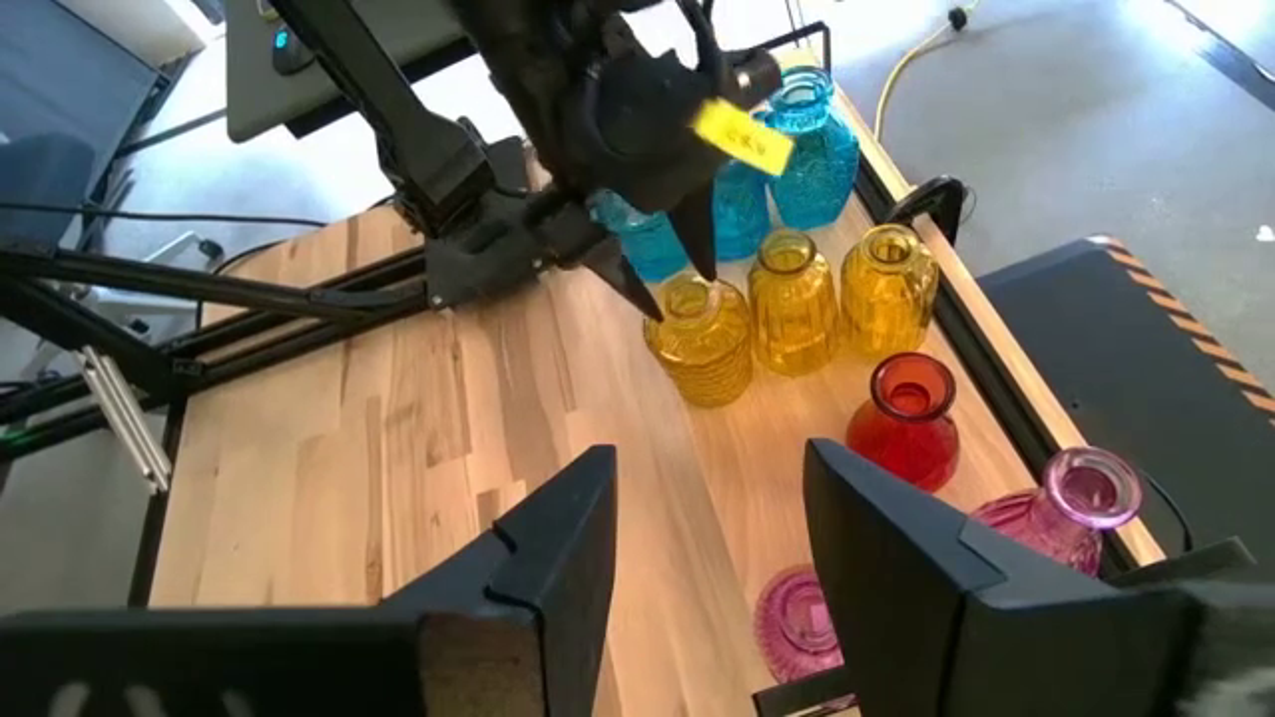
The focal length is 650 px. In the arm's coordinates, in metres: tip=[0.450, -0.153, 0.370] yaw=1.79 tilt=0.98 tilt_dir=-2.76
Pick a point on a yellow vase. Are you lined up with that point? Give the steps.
Yellow vase: at (789, 277)
Spot straight below the gripper: (798, 681)
Gap right in the picture ≈ 0.024 m
Gap up in the picture ≈ 0.222 m
Picture right, in the arm's axes = (cos(yaw), sin(yaw)) = (cos(1.79), sin(1.79)) = (-0.217, 0.976)
Picture up, in the arm's axes = (-sin(yaw), cos(yaw)) = (-0.976, -0.217)
Move = gap right × picture right + gap up × picture up = 0.024 × (-0.217, 0.976) + 0.222 × (-0.976, -0.217) = (-0.222, -0.025) m
Goal = tip + move = (0.450, -0.153) + (-0.222, -0.025) = (0.228, -0.178) m
Length of the move = √((-0.222)² + (-0.025)²) = 0.223 m
Lined up (within 0.02 m)? 0.223 ≥ 0.02, so no
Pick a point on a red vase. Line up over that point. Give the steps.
Red vase: at (901, 435)
Spot straight below the gripper: (798, 681)
Gap right in the picture ≈ 0.072 m
Gap up in the picture ≈ 0.127 m
Picture right, in the arm's axes = (cos(yaw), sin(yaw)) = (cos(1.79), sin(1.79)) = (-0.217, 0.976)
Picture up, in the arm's axes = (-sin(yaw), cos(yaw)) = (-0.976, -0.217)
Move = gap right × picture right + gap up × picture up = 0.072 × (-0.217, 0.976) + 0.127 × (-0.976, -0.217) = (-0.140, 0.043) m
Goal = tip + move = (0.450, -0.153) + (-0.140, 0.043) = (0.310, -0.110) m
Length of the move = √((-0.140)² + 0.043²) = 0.146 m
Lined up to begin with (within 0.02 m)? 0.146 ≥ 0.02, so no
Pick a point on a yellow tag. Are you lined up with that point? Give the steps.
Yellow tag: at (760, 146)
Spot straight below the gripper: (798, 681)
Gap right in the picture ≈ 0.016 m, after correcting for the viewing angle (in raw pixels, the point is left of the landing spot)
Gap up in the picture ≈ 0.178 m
Picture right, in the arm's axes = (cos(yaw), sin(yaw)) = (cos(1.79), sin(1.79)) = (-0.217, 0.976)
Picture up, in the arm's axes = (-sin(yaw), cos(yaw)) = (-0.976, -0.217)
Move = gap right × picture right + gap up × picture up = 0.016 × (-0.217, 0.976) + 0.178 × (-0.976, -0.217) = (-0.177, -0.023) m
Goal = tip + move = (0.450, -0.153) + (-0.177, -0.023) = (0.273, -0.176) m
Length of the move = √((-0.177)² + (-0.023)²) = 0.178 m
Lined up (within 0.02 m)? 0.178 ≥ 0.02, so no
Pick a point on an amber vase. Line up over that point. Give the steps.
Amber vase: at (887, 267)
Spot straight below the gripper: (798, 681)
Gap right in the picture ≈ 0.083 m
Gap up in the picture ≈ 0.227 m
Picture right, in the arm's axes = (cos(yaw), sin(yaw)) = (cos(1.79), sin(1.79)) = (-0.217, 0.976)
Picture up, in the arm's axes = (-sin(yaw), cos(yaw)) = (-0.976, -0.217)
Move = gap right × picture right + gap up × picture up = 0.083 × (-0.217, 0.976) + 0.227 × (-0.976, -0.217) = (-0.240, 0.032) m
Goal = tip + move = (0.450, -0.153) + (-0.240, 0.032) = (0.210, -0.121) m
Length of the move = √((-0.240)² + 0.032²) = 0.242 m
Lined up to begin with (within 0.02 m)? 0.242 ≥ 0.02, so no
